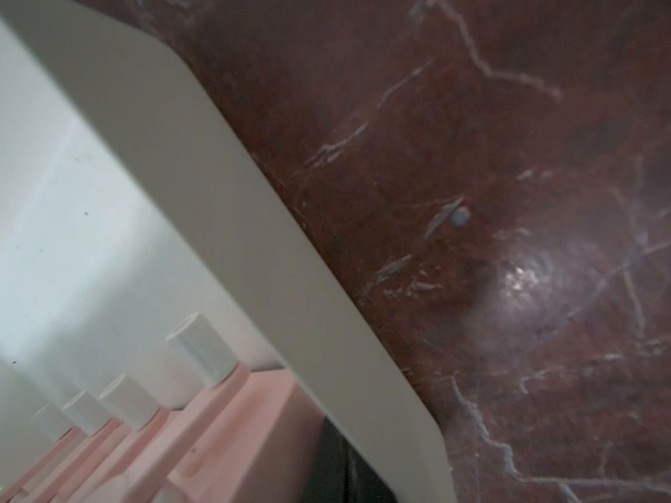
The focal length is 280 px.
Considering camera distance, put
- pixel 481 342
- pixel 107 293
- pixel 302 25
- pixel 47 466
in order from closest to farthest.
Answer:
pixel 302 25
pixel 481 342
pixel 107 293
pixel 47 466

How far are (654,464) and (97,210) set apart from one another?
0.20m

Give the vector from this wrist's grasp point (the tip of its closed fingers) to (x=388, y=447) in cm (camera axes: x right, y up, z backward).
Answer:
(1.0, 0.4, 2.6)

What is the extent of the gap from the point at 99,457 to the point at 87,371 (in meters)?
0.05

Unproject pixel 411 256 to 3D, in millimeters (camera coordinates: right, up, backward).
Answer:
(22, -1, -82)

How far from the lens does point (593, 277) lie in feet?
0.23

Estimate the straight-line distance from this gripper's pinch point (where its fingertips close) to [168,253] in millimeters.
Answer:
81

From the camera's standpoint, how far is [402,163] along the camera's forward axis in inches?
2.81

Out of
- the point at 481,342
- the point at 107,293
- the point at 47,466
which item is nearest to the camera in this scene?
the point at 481,342

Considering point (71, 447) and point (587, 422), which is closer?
point (587, 422)

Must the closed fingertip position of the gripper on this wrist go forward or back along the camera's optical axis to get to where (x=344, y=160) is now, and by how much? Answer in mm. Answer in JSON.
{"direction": "back", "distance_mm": 21}

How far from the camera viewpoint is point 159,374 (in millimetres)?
144

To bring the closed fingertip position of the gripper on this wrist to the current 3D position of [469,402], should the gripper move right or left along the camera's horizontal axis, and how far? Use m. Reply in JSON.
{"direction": "right", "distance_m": 0.044}

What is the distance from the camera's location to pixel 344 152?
74mm

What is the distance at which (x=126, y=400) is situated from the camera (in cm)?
11.8

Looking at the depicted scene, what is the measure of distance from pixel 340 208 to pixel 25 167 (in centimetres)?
12.0

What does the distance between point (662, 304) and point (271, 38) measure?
11.3 cm

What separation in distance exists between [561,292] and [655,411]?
48 millimetres

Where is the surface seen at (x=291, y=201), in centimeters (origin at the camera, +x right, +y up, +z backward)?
(-1.3, 1.4, -8.5)

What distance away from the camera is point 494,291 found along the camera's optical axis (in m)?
0.08

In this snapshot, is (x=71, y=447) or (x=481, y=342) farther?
(x=71, y=447)

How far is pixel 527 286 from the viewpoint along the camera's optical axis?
76 millimetres

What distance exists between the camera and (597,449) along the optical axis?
0.09 m

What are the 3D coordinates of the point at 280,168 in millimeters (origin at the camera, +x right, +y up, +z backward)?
(-16, 22, -81)

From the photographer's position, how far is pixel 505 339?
84 millimetres

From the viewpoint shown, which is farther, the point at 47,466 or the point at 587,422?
the point at 47,466

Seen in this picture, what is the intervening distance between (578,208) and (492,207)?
0.02 metres
